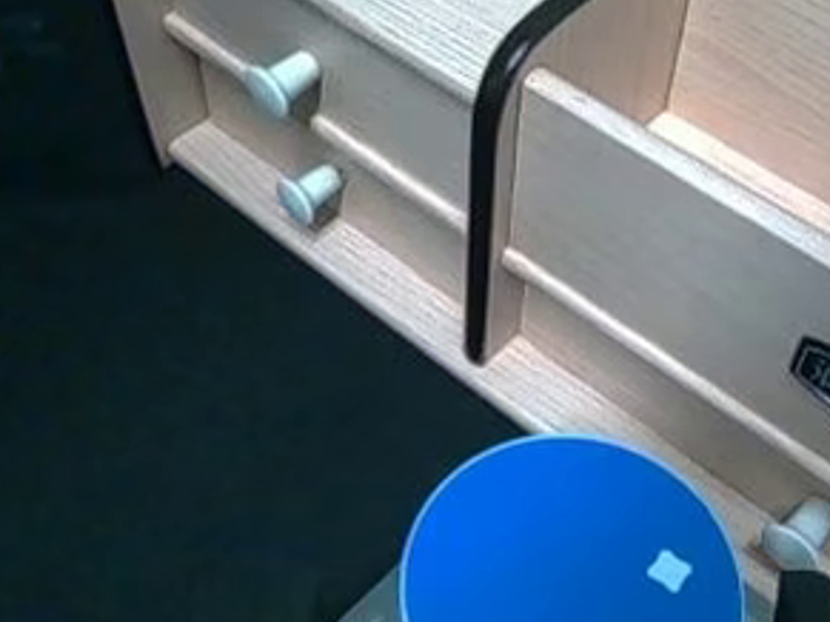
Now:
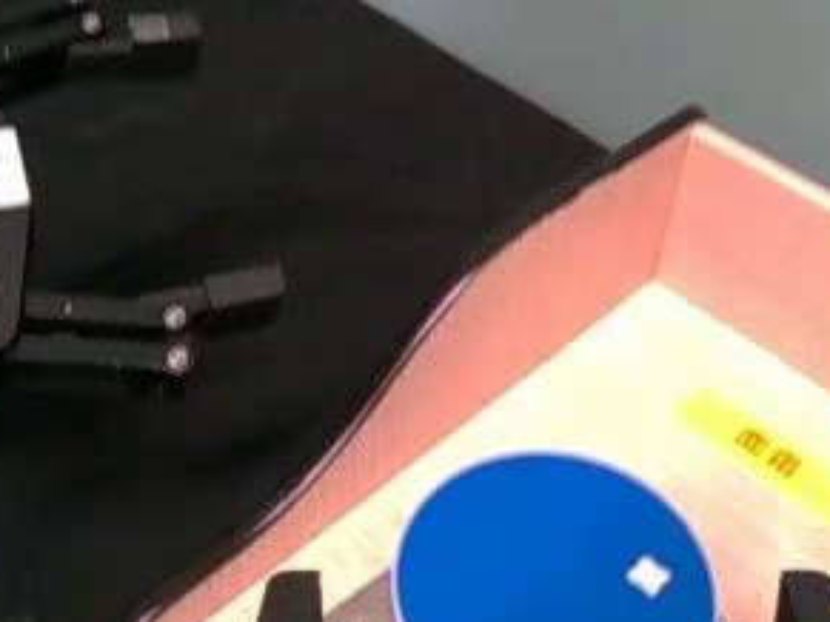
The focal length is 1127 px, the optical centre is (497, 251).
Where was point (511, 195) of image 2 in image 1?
out of view
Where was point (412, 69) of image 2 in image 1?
out of view
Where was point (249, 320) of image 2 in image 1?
out of view
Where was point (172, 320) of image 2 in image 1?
out of view
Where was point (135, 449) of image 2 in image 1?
out of view
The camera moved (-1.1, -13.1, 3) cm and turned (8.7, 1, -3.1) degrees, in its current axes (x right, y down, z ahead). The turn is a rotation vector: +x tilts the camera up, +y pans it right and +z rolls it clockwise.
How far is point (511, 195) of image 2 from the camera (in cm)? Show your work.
Same point in image 1: out of view, so can't triangulate
Depth by eye ≈ 48.9 cm
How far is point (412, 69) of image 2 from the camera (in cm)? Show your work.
Same point in image 1: out of view, so can't triangulate
Depth by eye ≈ 55.5 cm
